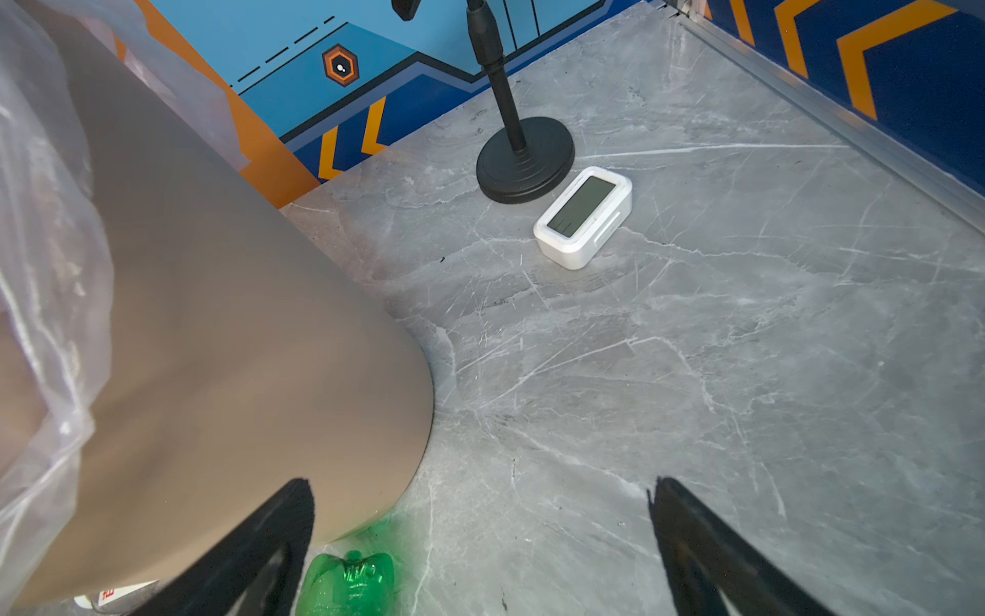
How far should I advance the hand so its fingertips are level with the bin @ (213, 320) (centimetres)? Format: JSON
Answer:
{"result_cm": 5.8}
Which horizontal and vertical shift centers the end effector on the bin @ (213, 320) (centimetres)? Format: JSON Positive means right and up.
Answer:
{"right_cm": -10.4, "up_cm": 1.9}
